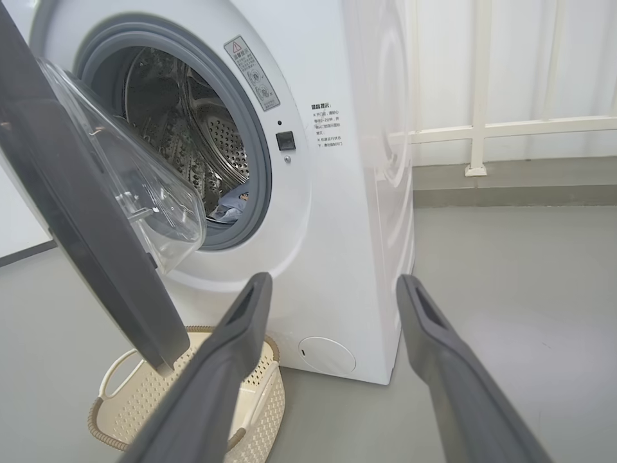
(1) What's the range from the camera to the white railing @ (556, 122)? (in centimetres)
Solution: Approximately 88.6 centimetres.
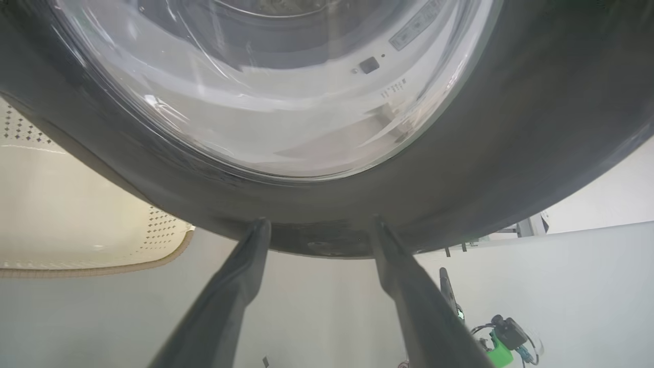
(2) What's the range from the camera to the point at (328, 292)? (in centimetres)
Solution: Approximately 76.7 centimetres.
